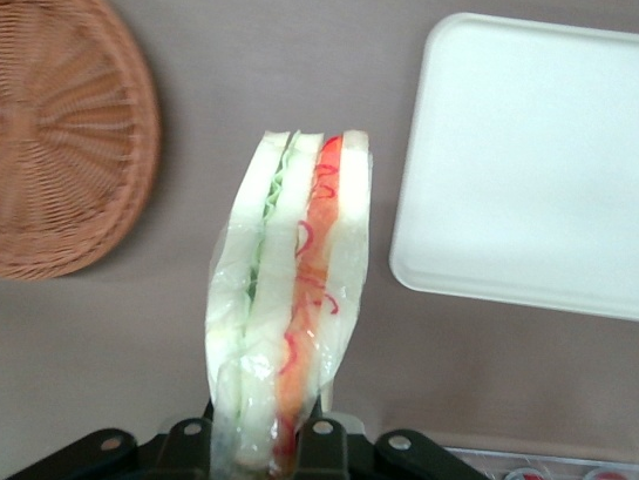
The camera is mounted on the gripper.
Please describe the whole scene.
A black gripper at the bottom of the view holds a wrapped sandwich with green and orange fillings above a plain grey surface. A round brown wicker item lies to the left, and a white rectangular tray with rounded corners lies to the right. Part of a clear container with red items is visible at the lower right edge.
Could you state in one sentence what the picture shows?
The picture shows a wrapped sandwich held by a black gripper, with a round wicker item and a white tray on a grey surface.
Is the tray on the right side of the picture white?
Yes, it is white.
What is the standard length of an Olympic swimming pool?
50 metres
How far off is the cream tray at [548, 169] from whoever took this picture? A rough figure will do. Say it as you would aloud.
Forty-five centimetres
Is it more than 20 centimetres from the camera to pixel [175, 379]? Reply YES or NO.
YES
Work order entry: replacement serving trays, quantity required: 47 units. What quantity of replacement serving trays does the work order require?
47 units
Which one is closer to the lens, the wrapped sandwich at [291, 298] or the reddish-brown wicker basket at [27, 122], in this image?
The wrapped sandwich
